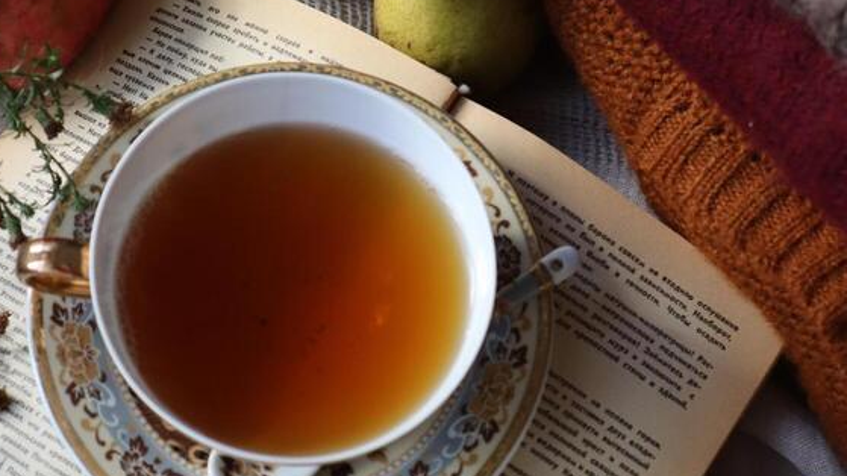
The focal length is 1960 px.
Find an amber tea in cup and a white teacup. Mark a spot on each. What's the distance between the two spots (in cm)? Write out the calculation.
Amber tea in cup: pixel (291, 288), depth: about 54.3 cm
White teacup: pixel (232, 119), depth: about 53.7 cm
Difference across the image: about 4.9 cm
Depth difference = 54.3 - 53.7 = 0.6 cm
Straight-line distance = sqrt(difference across the image^2 + depth difference^2) = sqrt(4.9^2 + 0.6^2) = 4.9 cm
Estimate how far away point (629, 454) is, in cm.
57.3
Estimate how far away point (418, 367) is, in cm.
53.5
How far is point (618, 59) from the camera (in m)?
0.566
